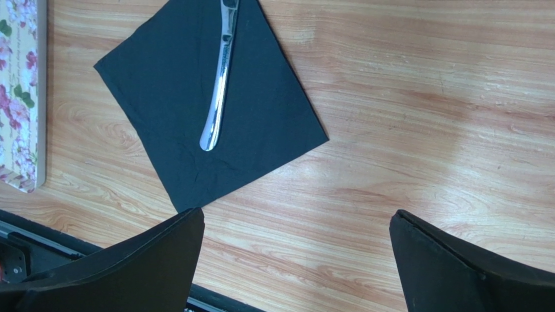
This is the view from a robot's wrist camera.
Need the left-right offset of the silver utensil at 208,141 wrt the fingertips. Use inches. 3.7 inches left, approximately.
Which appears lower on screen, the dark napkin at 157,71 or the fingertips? The fingertips are lower in the image.
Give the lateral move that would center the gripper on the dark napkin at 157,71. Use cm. Looks like 14.9 centimetres left.
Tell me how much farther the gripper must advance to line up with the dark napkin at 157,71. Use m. I'd say 0.225 metres.
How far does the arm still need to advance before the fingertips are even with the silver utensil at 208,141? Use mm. 165 millimetres ahead.
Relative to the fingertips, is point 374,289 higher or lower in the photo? In the photo, point 374,289 appears lower than the fingertips.
